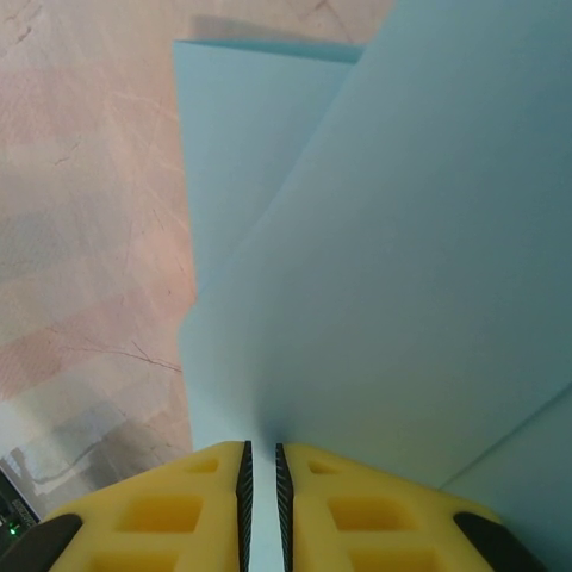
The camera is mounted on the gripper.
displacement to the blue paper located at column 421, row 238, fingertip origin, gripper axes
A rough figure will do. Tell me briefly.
Travel 18 mm to the right, 53 mm up and 15 mm back.
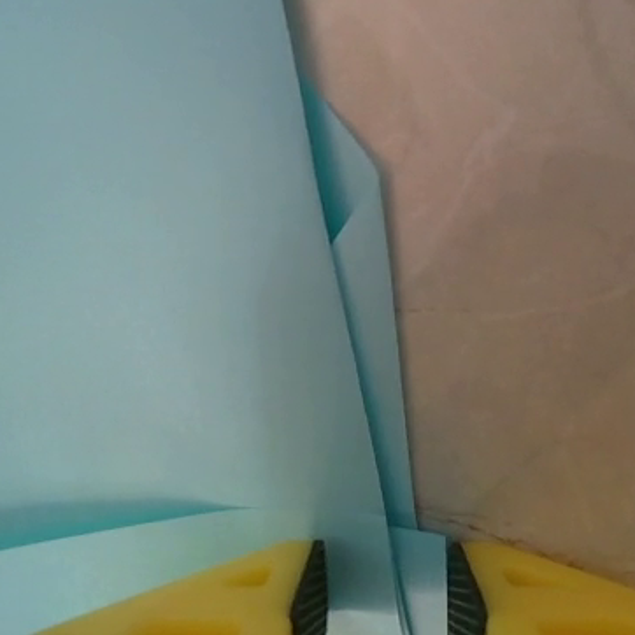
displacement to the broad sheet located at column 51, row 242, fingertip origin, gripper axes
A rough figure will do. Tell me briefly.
Travel 43 mm to the left, 42 mm up and 15 mm forward.
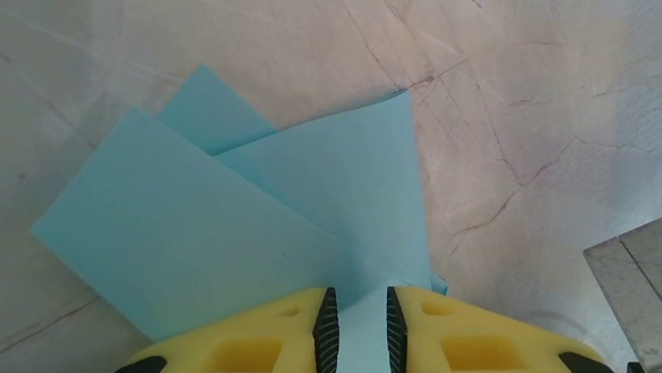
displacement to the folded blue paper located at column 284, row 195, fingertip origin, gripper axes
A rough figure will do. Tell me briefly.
Travel 14 mm to the left, 27 mm up and 1 mm forward.
